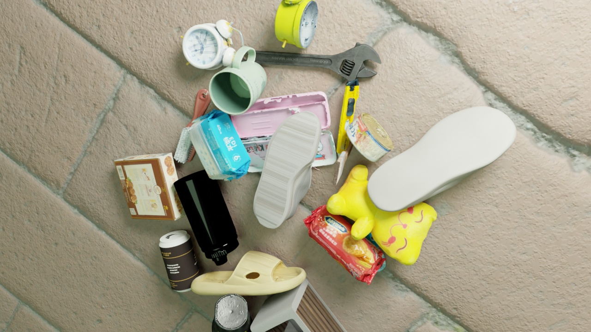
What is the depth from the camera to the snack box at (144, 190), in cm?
94.1
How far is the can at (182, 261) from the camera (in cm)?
97.9
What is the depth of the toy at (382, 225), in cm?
80.1
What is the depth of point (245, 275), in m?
0.88
